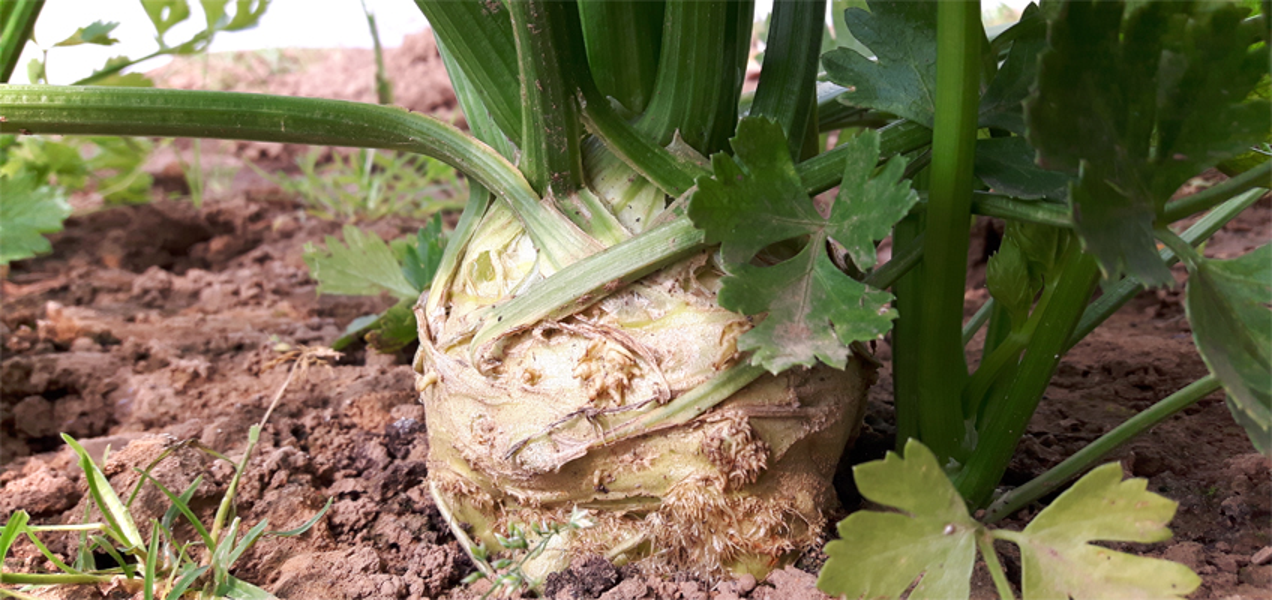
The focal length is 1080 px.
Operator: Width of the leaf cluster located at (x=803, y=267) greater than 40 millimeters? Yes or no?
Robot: Yes
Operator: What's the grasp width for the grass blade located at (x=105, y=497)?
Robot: About 6 millimeters
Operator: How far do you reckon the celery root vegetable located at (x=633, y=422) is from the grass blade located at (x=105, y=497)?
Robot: About 157 millimeters
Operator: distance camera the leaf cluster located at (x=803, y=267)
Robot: About 263 millimeters
